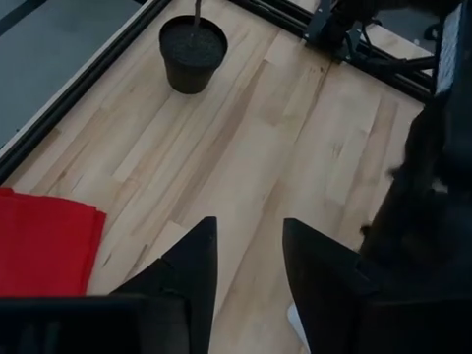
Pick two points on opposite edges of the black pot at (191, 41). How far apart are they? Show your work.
Physical span ≈ 12.4 cm
Opposite edges: (170, 21), (210, 78)
Span in the image = √((210 - 170)² + (78 - 21)²) = 70 px
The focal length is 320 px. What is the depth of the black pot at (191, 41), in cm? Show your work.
Depth = focal length × physical span / span in the image = 320 × 12.4 / 70 = 56.7 cm
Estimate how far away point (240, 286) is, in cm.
50.0
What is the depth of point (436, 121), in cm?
29.1
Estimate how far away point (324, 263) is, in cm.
7.3
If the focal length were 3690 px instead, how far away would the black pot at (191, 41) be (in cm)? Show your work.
Depth = focal length × physical span / span in the image = 3690 × 12.4 / 70 = 653.7 cm
